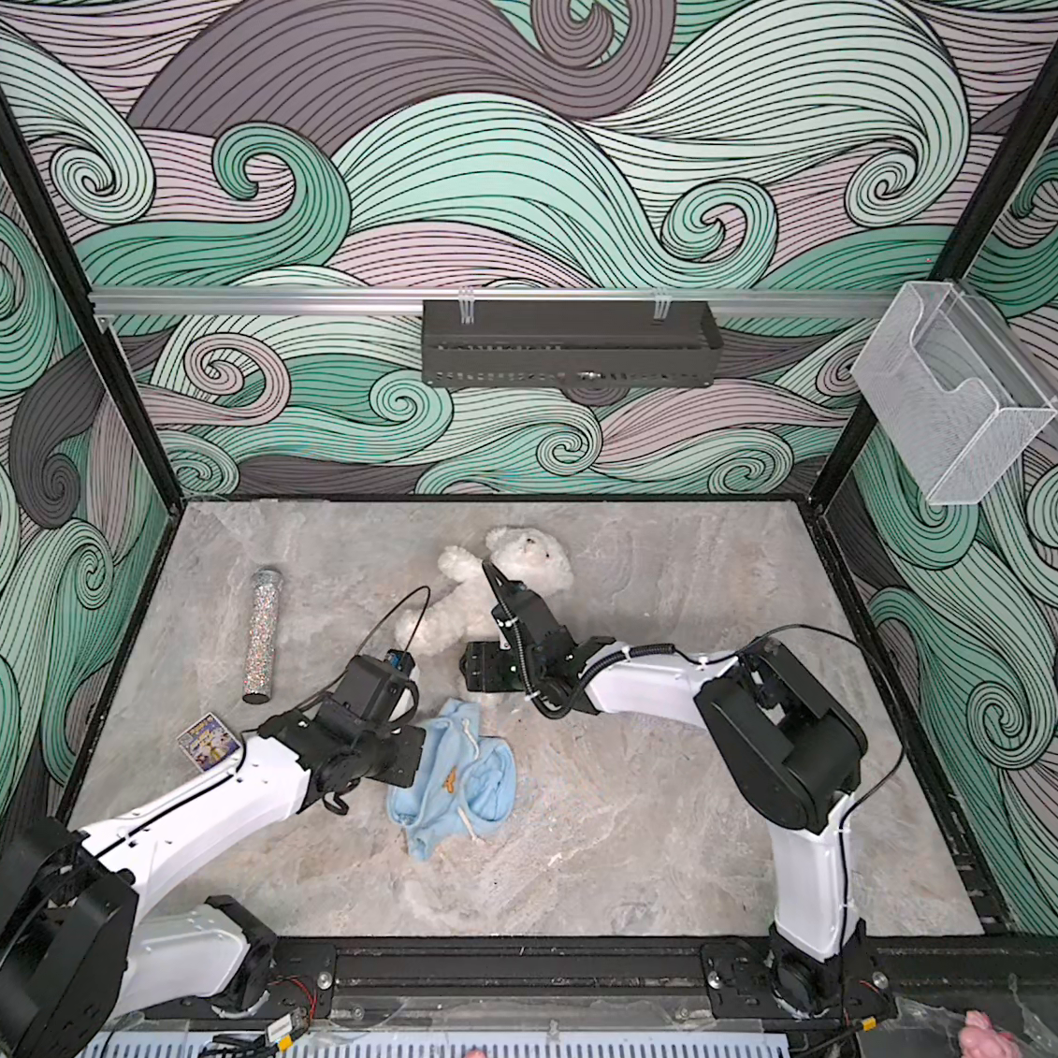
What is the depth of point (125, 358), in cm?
105.5
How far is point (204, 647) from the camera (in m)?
1.04
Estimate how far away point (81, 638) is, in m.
0.99
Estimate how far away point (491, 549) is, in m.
1.09
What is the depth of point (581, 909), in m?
0.80
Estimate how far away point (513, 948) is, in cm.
78.1
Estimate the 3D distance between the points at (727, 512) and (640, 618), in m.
0.30
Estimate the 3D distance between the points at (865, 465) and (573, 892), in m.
0.85
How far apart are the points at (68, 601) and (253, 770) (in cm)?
57.8
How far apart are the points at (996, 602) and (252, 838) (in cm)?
99.4
